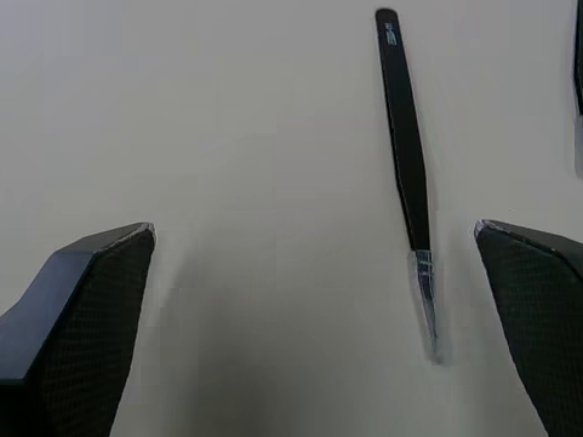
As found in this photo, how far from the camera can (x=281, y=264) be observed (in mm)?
118

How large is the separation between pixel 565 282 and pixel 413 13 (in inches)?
5.04

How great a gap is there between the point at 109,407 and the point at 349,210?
74 millimetres

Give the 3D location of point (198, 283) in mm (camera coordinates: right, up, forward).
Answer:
(-22, -15, 113)

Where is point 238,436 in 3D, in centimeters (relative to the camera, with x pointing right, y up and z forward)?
(-1.0, -4.2, 9.6)

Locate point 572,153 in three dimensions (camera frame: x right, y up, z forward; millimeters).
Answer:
(78, 18, 134)

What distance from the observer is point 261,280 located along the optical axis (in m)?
0.115

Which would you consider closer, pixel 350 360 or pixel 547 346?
pixel 547 346

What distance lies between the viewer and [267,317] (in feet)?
0.361

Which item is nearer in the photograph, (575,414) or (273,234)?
(575,414)

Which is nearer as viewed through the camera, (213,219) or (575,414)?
(575,414)

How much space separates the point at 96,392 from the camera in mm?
72

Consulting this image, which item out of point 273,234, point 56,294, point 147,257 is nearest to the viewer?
point 56,294

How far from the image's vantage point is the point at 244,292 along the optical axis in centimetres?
11.3

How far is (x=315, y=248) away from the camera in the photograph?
12.1cm

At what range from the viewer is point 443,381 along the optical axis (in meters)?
0.103

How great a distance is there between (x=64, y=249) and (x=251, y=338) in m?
0.047

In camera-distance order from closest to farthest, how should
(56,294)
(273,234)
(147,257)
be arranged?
(56,294) → (147,257) → (273,234)

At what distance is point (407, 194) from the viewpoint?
127 millimetres

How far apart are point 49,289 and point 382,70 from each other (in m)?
0.123

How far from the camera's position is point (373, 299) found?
114 mm

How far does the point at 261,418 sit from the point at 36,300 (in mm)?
53

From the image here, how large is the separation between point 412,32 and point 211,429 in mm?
138
